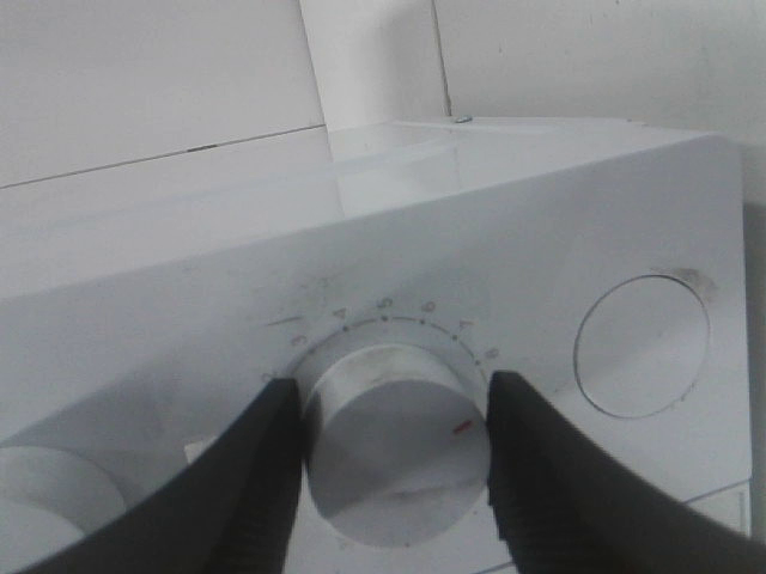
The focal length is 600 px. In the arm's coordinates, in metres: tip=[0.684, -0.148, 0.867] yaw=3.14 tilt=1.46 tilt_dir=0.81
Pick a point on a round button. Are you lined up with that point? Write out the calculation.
Round button: at (640, 346)
Spot straight below the gripper: (384, 421)
Gap right in the image ≈ -0.009 m, ignoring height (the point only appears right of the landing spot because of the viewpoint)
Gap up in the image ≈ -0.009 m, ignoring height (the point only appears above the landing spot because of the viewpoint)
Image right, in the arm's axes = (cos(yaw), sin(yaw)) = (cos(3.14), sin(3.14)) = (-1.000, 0.002)
Image up, in the arm's axes = (-sin(yaw), cos(yaw)) = (-0.002, -1.000)
Move = gap right · image right + gap up · image up = -0.009 · (-1.000, 0.002) + (-0.009) · (-0.002, -1.000) = (0.009, 0.009) m
Goal = tip + move = (0.684, -0.148) + (0.009, 0.009) = (0.693, -0.139) m
Length of the move = √(0.009² + 0.009²) = 0.013 m
Lined up (within 0.02 m)? 0.013 < 0.02, so yes
